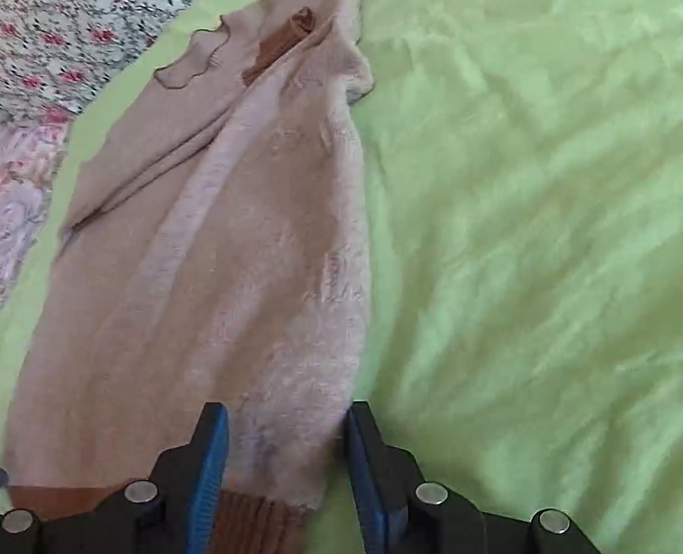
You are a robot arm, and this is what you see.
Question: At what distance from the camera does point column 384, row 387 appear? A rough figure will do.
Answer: Depth: 5 in.

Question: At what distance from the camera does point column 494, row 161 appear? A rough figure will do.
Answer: Depth: 5 in.

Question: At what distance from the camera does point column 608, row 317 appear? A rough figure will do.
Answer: Depth: 3 in.

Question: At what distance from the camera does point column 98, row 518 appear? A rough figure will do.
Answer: Depth: 2 in.

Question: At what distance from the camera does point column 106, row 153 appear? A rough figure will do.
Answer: Depth: 19 in.

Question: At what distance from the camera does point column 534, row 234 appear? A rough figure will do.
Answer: Depth: 4 in.

